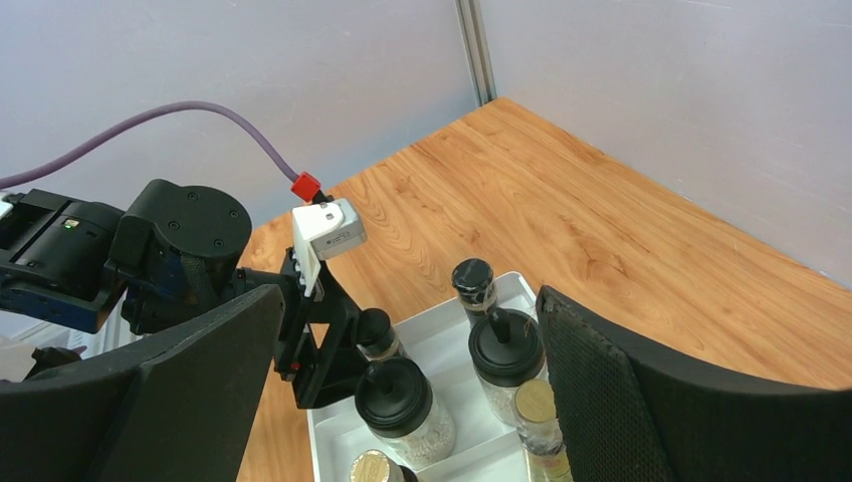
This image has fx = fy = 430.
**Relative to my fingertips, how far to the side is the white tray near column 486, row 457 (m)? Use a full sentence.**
To be in line with the white tray near column 486, row 457, the fingertips should slide 0.066 meters to the right.

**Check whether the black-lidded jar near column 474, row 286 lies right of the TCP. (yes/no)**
yes

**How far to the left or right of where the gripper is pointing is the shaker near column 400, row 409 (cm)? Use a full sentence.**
The left-right offset of the shaker near column 400, row 409 with respect to the end effector is 1.1 centimeters to the left.

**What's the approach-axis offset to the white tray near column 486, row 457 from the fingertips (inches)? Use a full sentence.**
The axial distance from the jaws to the white tray near column 486, row 457 is 0.9 inches.

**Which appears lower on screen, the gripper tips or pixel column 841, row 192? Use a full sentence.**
The gripper tips are lower in the shot.

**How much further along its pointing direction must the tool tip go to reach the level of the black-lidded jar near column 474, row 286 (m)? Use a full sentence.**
Counting only the direction the gripper points, the black-lidded jar near column 474, row 286 is ahead of the jaw tips by 0.150 meters.

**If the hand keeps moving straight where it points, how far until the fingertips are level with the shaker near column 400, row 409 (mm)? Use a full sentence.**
Moving straight along its axis, the tool tip reaches the level of the shaker near column 400, row 409 after 37 millimeters.

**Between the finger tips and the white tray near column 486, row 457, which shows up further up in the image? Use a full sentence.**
The finger tips are further up in the image.

